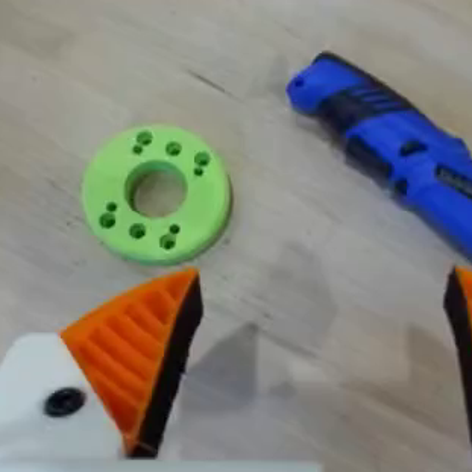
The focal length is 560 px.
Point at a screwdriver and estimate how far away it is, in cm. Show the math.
Location: (428, 164)
Edge pixels: (414, 212), (467, 149)
Span in pixels = √((467 − 414)² + (212 − 149)²) = 82 px
Real span ≈ 5.1 cm
Distance = focal length × real span / span in pixels = 560 × 5.1 / 82 = 34.8 cm
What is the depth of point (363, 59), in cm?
39.9
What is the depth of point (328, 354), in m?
0.349
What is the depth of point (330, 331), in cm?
35.2
